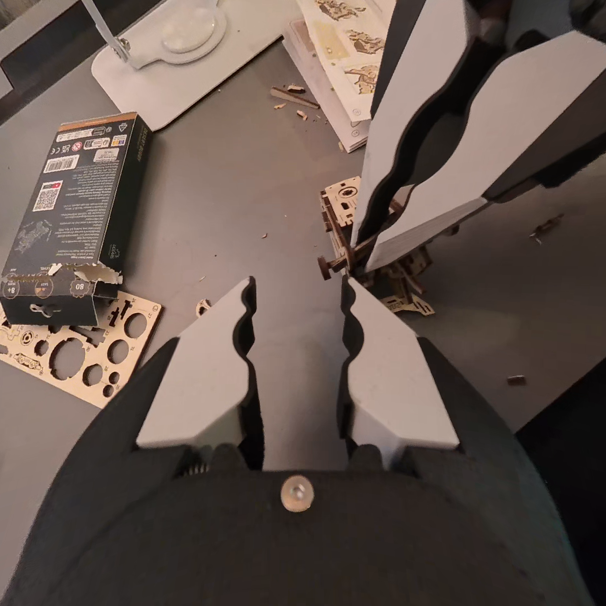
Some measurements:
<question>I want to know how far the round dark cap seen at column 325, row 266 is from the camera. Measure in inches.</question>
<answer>Around 5.9 inches.</answer>
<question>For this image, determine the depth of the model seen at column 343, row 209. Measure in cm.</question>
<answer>It's roughly 17.6 centimetres from the lens.</answer>
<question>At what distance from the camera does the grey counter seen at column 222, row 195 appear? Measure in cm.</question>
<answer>I'd say 24.5 centimetres.</answer>
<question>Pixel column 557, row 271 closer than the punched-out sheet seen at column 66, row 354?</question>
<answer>yes</answer>
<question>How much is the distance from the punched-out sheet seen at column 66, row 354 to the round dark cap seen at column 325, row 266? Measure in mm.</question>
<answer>Just about 239 millimetres.</answer>
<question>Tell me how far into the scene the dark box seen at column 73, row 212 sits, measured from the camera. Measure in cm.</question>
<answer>Somewhere near 23.1 centimetres.</answer>
